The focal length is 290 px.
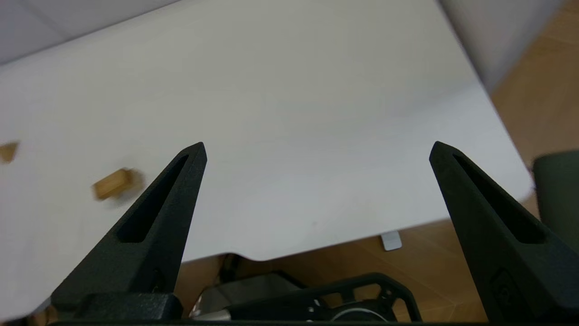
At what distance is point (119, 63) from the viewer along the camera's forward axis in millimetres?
609

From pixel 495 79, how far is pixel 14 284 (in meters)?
0.83

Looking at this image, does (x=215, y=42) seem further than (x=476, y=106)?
Yes

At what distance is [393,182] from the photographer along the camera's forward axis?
0.41 m

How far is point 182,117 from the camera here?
0.53m

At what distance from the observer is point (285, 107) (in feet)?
1.62

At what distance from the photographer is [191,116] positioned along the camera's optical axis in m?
0.53

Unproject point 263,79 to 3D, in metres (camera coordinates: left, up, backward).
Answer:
(0.049, 0.154, -0.523)

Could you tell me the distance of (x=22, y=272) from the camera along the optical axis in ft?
1.56

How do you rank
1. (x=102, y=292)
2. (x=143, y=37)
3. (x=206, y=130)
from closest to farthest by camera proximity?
(x=102, y=292), (x=206, y=130), (x=143, y=37)

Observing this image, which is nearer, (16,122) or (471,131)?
(471,131)

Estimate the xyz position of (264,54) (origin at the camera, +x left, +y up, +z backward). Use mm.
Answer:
(49, 206, -543)

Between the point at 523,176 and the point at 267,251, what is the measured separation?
358mm

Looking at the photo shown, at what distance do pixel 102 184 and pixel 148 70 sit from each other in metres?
0.25

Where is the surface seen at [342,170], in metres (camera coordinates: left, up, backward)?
(-0.077, -0.008, -0.435)

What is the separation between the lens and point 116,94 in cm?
57.9

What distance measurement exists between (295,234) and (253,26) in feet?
1.35

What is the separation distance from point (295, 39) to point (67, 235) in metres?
0.52

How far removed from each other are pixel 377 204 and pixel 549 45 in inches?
54.00

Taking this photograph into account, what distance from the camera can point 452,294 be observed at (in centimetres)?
100.5

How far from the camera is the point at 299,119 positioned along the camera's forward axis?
1.574 feet

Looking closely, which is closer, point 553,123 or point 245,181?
point 245,181

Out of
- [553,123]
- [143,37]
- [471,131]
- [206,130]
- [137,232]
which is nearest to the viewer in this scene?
[137,232]
